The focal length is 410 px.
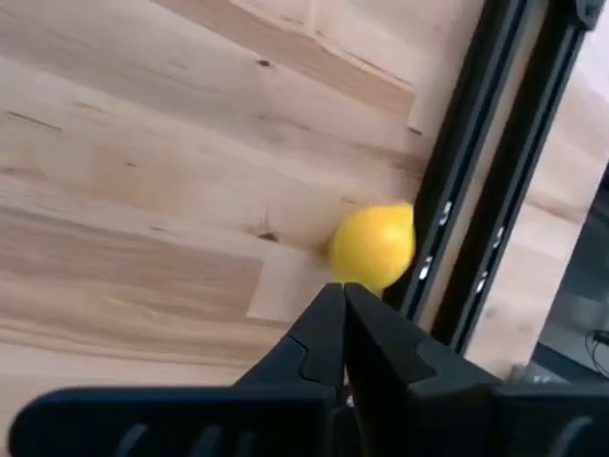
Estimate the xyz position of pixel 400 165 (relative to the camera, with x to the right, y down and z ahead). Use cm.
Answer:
(6.0, -3.9, 25.7)

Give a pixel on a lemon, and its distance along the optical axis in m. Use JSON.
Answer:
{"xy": [374, 245], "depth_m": 0.232}

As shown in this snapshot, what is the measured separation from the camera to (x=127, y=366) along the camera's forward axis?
8.31 inches

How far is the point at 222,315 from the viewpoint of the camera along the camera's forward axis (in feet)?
0.749

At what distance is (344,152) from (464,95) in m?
0.087

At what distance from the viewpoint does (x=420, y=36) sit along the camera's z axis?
241 mm

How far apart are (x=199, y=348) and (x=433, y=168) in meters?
0.178

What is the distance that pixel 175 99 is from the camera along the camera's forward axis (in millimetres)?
193

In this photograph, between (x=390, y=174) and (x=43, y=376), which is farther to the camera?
(x=390, y=174)

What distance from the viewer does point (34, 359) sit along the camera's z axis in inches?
7.54

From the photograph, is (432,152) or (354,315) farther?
(432,152)

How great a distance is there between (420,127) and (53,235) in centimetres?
20.9

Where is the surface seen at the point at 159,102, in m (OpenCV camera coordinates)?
(-0.067, -0.058, 0.190)

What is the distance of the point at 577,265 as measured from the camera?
1.682 meters

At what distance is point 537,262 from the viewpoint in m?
0.340

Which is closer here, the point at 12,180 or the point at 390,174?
the point at 12,180

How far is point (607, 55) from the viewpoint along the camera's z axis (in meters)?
0.319

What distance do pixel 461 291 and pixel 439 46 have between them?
0.536 feet
